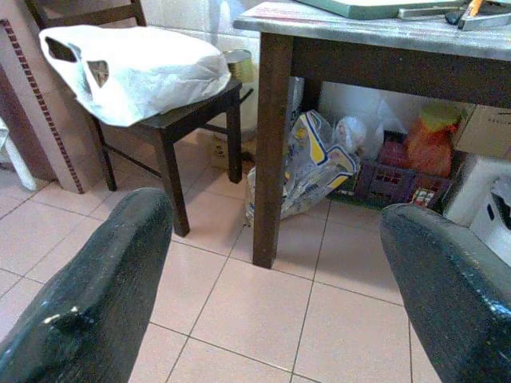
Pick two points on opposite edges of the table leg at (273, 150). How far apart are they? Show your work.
Actual span ≈ 5.9 cm
Edge pixels: (256, 150), (283, 151)
Span in the image = √((283 - 256)² + (151 - 150)²) = 27 px
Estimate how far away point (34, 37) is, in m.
0.884
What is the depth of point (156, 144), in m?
0.824
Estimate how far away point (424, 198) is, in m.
1.108
